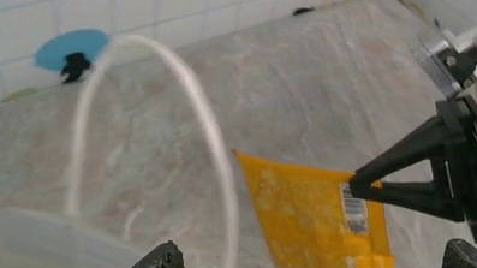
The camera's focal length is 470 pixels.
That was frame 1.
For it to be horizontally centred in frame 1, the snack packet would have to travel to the left.
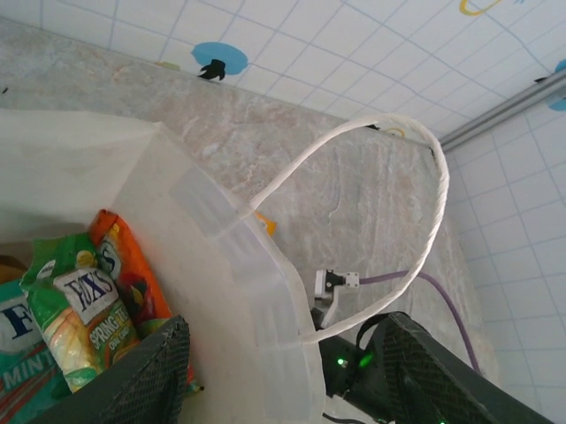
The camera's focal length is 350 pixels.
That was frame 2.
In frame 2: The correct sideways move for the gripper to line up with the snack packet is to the left.
